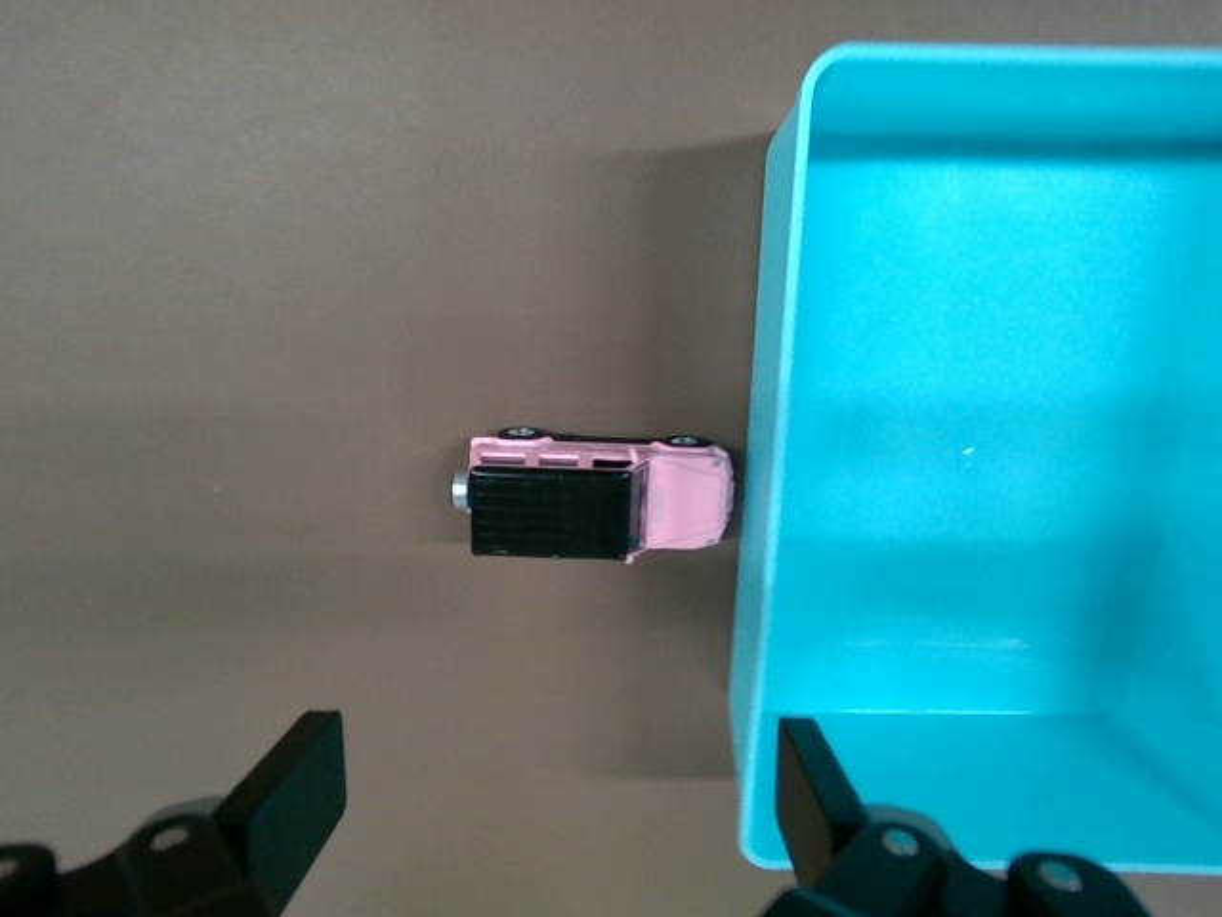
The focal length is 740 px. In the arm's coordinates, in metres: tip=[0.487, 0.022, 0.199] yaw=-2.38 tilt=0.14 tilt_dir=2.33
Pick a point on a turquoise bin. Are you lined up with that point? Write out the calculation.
Turquoise bin: at (982, 572)
Spot straight below the gripper: (587, 496)
Gap right in the image ~ 0.204 m
Gap up in the image ~ -0.057 m
Image right, in the arm's axes = (cos(yaw), sin(yaw)) = (cos(-2.38), sin(-2.38)) = (-0.724, -0.690)
Image up, in the arm's axes = (-sin(yaw), cos(yaw)) = (0.690, -0.724)
Move = gap right * image right + gap up * image up = 0.204 * (-0.724, -0.690) + (-0.057) * (0.690, -0.724) = (-0.187, -0.099) m
Goal = tip + move = (0.487, 0.022) + (-0.187, -0.099) = (0.300, -0.077) m
Length of the move = sqrt((-0.187)**2 + (-0.099)**2) = 0.212 m
Lined up (within 0.02 m)? 0.212 >= 0.02, so no
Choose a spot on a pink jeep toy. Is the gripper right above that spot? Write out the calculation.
Pink jeep toy: at (541, 495)
Spot straight below the gripper: (587, 496)
Gap right in the image ~ -0.022 m
Gap up in the image ~ 0.000 m
Image right, in the arm's axes = (cos(yaw), sin(yaw)) = (cos(-2.38), sin(-2.38)) = (-0.724, -0.690)
Image up, in the arm's axes = (-sin(yaw), cos(yaw)) = (0.690, -0.724)
Move = gap right * image right + gap up * image up = -0.022 * (-0.724, -0.690) + 0.000 * (0.690, -0.724) = (0.016, 0.015) m
Goal = tip + move = (0.487, 0.022) + (0.016, 0.015) = (0.503, 0.037) m
Length of the move = sqrt(0.016**2 + 0.015**2) = 0.022 m
Lined up (within 0.02 m)? 0.022 >= 0.02, so no
